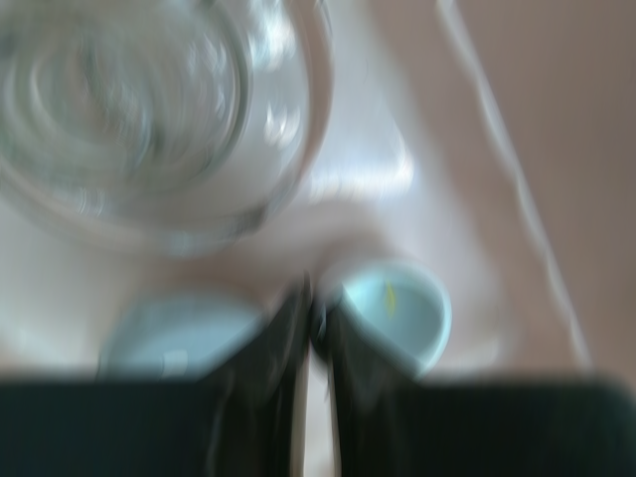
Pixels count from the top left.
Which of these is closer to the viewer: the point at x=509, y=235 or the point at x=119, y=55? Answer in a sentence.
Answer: Looking at the point at x=509, y=235 and the point at x=119, y=55, what sits nearer the lens is the point at x=119, y=55.
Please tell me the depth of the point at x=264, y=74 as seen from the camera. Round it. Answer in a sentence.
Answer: The point at x=264, y=74 has a depth from the camera of 5 inches.
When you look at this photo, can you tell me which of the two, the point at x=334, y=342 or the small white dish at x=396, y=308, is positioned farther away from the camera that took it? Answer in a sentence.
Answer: Between the point at x=334, y=342 and the small white dish at x=396, y=308, the one lying at greater depth is the small white dish at x=396, y=308.
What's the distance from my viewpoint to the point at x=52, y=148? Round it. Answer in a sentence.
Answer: Seen from the camera, the point at x=52, y=148 lies at a depth of 4 inches.
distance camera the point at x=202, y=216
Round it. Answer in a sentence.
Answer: In camera coordinates, the point at x=202, y=216 has a depth of 5 inches.
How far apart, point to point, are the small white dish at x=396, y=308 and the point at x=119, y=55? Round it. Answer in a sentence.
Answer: The straight-line distance between the small white dish at x=396, y=308 and the point at x=119, y=55 is 5 inches.
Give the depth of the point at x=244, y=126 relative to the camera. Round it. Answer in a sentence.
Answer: The z-distance from the camera to the point at x=244, y=126 is 5 inches.
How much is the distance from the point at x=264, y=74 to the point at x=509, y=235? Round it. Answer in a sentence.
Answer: The 3D distance between the point at x=264, y=74 and the point at x=509, y=235 comes to 5 inches.
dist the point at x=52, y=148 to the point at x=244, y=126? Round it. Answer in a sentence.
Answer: The point at x=52, y=148 and the point at x=244, y=126 are 2 inches apart.
